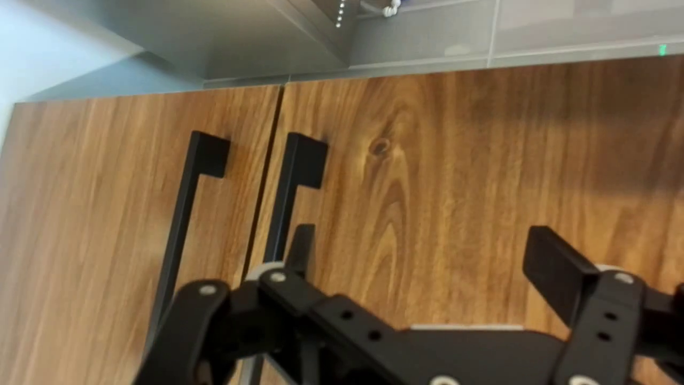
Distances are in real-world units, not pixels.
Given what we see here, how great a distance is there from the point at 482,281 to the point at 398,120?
116mm

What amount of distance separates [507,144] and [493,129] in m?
0.01

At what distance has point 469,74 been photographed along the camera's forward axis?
243 millimetres

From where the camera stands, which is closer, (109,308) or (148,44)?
(109,308)

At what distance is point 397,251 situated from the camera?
0.812ft

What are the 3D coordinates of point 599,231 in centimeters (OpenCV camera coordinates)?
(12.5, 1.9, 19.3)

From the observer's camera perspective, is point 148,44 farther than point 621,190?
Yes

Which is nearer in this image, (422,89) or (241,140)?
(422,89)

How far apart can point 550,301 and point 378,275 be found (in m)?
0.12

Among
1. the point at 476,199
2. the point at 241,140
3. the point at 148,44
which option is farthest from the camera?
the point at 148,44

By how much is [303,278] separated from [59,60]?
83.2 cm

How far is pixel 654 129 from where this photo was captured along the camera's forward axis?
19.0cm

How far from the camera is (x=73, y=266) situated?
0.46 metres

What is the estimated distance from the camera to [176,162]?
38.8cm

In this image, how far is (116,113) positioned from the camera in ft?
1.54

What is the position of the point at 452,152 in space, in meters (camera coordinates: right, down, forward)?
(0.066, -0.026, 0.240)

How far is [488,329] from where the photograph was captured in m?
0.10

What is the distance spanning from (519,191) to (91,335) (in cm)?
44.0

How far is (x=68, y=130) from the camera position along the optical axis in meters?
0.53

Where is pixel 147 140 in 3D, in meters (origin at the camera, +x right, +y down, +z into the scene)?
(-0.214, -0.058, 0.424)

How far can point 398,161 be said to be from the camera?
0.26 m

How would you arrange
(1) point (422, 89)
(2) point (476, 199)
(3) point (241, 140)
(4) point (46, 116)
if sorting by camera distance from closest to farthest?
(2) point (476, 199) < (1) point (422, 89) < (3) point (241, 140) < (4) point (46, 116)
